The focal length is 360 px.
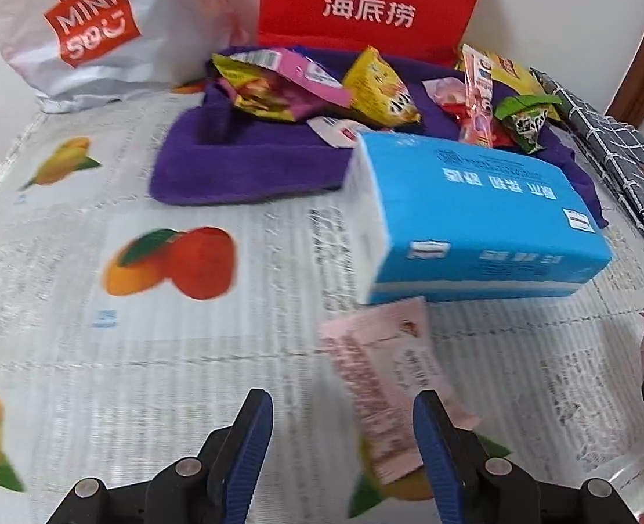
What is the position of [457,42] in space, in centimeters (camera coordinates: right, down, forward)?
(15.1, -26.2, 33.8)

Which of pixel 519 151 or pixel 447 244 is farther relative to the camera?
pixel 519 151

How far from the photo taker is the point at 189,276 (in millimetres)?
191

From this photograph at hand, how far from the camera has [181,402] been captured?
148 mm

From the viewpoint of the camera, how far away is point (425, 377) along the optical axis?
156 millimetres

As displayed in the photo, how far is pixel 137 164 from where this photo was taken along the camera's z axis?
0.813 feet

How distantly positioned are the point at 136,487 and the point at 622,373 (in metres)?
0.283

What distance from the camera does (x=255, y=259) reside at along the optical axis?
0.202 metres

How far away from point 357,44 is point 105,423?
40.3 centimetres

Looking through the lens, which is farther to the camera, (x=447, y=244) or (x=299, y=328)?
(x=299, y=328)

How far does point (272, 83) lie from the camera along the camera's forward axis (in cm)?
24.6

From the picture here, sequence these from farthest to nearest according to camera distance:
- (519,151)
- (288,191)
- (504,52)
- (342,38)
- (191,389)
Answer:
(504,52) > (342,38) > (519,151) > (288,191) > (191,389)

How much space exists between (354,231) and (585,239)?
0.141 metres

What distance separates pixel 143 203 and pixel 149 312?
0.292 ft

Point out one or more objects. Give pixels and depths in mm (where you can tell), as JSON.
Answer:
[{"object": "counter", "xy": [59, 311], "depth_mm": 167}, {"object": "purple towel", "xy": [245, 160], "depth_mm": 207}, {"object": "blue tissue pack", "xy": [477, 218], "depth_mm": 159}, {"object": "checked cloth", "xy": [633, 172]}, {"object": "white bag", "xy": [100, 3]}, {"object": "pale pink sachet", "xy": [390, 387], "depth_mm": 156}]

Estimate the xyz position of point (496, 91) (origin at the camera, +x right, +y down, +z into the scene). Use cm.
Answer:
(20.8, -21.7, 36.6)

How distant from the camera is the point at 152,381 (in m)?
0.152

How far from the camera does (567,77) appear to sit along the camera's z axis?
473mm
